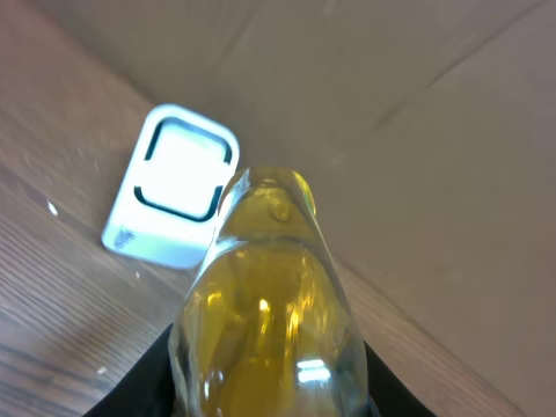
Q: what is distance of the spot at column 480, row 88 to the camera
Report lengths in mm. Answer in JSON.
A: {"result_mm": 276}
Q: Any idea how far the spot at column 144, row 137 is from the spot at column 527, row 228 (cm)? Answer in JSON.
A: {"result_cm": 34.4}
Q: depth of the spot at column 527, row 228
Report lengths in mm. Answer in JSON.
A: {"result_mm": 338}
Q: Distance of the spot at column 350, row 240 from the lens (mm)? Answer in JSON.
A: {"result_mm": 456}
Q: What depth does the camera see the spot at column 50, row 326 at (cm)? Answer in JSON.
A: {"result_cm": 28.8}
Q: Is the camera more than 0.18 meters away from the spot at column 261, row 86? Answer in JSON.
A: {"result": true}
